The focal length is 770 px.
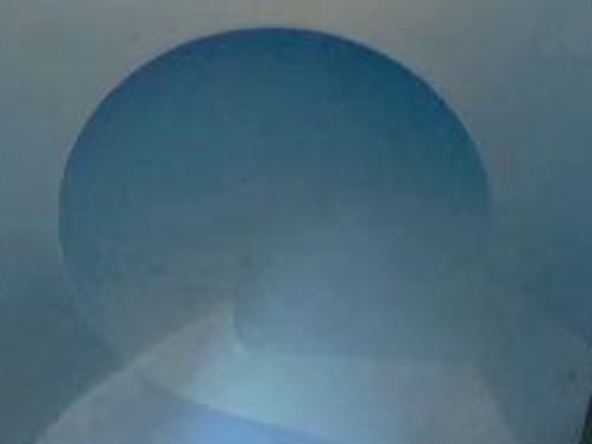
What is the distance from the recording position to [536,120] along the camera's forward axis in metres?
0.07

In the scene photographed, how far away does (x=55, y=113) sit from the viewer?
7.0 centimetres

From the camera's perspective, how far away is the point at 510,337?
0.08m

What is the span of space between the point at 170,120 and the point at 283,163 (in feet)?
0.04

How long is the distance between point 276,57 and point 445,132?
1.7cm

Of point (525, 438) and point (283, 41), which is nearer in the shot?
point (283, 41)

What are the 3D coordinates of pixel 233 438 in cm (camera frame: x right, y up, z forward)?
(-0.7, -2.4, 8.8)

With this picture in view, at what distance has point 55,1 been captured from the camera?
2.59 inches

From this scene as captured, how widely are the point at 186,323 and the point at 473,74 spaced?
0.04m

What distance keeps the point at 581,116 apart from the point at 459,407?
0.115ft

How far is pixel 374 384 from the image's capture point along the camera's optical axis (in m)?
0.09

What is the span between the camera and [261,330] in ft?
0.27

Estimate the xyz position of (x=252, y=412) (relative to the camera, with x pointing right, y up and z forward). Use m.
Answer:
(-0.005, -0.021, 0.087)

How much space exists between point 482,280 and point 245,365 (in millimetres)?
27

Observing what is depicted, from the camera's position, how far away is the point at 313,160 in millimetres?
73

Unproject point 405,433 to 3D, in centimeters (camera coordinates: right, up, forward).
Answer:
(1.2, -2.3, 8.8)

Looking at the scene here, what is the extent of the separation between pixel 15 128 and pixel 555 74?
0.165 ft

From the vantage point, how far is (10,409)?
0.09 meters

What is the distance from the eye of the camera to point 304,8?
0.07 m
